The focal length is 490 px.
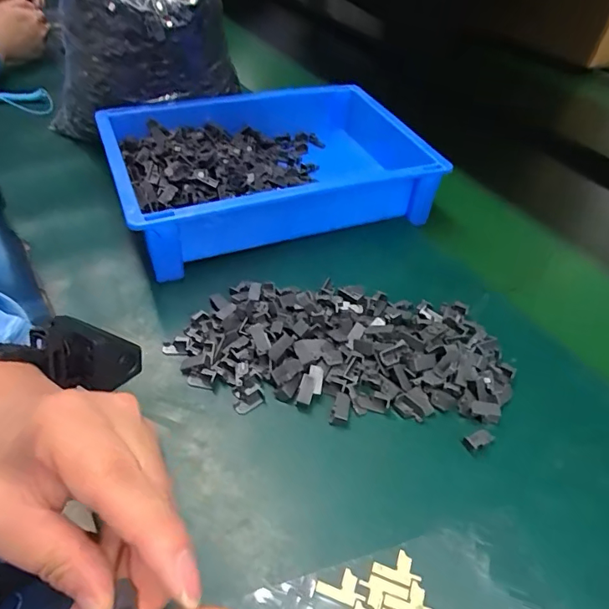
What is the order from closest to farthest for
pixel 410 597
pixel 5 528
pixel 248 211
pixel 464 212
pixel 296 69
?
pixel 5 528, pixel 410 597, pixel 248 211, pixel 464 212, pixel 296 69

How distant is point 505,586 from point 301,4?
3.857ft

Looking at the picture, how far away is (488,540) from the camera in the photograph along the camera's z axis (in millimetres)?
290

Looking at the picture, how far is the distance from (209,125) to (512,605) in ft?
1.664

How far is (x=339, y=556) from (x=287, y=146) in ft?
1.471

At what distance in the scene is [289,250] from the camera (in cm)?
46.1

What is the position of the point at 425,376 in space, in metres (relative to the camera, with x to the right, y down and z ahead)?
(0.089, 0.053, 0.361)

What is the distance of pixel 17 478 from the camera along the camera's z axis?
175mm

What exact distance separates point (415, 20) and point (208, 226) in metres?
1.324

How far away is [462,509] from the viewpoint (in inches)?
11.96

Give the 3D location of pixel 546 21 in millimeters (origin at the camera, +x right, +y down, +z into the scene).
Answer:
(607, -710, 1226)

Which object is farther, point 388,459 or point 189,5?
point 189,5

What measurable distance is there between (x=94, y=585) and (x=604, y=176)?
713 mm

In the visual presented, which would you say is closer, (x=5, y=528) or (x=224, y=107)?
(x=5, y=528)

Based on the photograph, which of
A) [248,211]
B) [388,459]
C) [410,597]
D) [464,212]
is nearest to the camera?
[410,597]

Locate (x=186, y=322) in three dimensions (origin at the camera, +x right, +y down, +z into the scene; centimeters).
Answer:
(-9.7, 1.5, 40.2)

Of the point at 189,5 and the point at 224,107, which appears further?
the point at 224,107

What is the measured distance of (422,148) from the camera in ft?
1.682

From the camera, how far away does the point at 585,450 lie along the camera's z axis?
330 millimetres

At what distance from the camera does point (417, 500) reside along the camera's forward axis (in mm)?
308

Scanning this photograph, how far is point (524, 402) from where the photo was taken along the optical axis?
1.182 ft

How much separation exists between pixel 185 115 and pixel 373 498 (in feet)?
1.442

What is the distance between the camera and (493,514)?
0.301 metres
